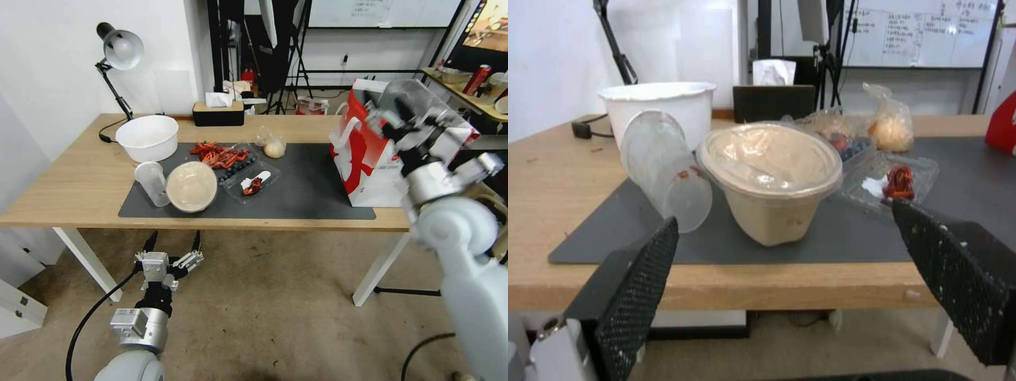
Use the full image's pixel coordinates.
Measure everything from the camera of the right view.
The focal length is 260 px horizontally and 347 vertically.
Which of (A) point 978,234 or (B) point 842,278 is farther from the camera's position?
(B) point 842,278

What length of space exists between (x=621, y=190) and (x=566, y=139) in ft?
1.15

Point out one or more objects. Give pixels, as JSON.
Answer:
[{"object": "clear plastic cup", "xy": [664, 172]}, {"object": "round beige lidded bowl", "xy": [772, 180]}]

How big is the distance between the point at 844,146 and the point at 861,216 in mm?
174

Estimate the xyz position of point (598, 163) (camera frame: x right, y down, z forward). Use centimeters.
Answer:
(-31.2, -4.2, 49.0)

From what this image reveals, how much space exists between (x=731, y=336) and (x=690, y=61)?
87.9 centimetres

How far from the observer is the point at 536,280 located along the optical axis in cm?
25.4

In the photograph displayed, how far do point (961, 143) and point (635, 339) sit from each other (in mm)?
704

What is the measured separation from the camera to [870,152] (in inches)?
18.83

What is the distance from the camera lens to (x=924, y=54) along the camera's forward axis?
2427 mm

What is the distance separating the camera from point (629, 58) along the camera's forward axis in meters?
0.80

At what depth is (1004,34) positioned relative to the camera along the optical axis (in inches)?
92.06

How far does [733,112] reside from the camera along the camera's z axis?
73.9 cm

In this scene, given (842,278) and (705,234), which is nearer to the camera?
(842,278)

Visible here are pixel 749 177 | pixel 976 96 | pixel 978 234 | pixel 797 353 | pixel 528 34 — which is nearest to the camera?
pixel 978 234

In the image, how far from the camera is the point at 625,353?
0.251 ft

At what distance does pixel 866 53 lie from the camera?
242.5 centimetres

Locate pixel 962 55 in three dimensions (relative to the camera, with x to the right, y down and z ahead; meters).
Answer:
(1.922, -0.984, 2.430)
